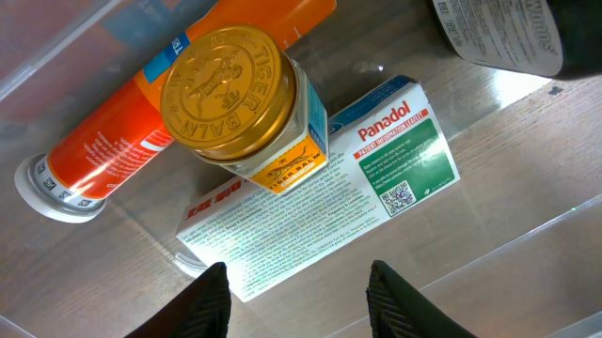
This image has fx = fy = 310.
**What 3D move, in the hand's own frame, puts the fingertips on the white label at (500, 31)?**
Move 6.3cm right, 7.0cm up and 3.3cm forward.

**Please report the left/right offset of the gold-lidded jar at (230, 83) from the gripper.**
Maybe 1.9cm left.

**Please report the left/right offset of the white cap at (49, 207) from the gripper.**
Maybe 9.9cm left.

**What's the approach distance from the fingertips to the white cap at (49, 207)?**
Approximately 3.0cm.

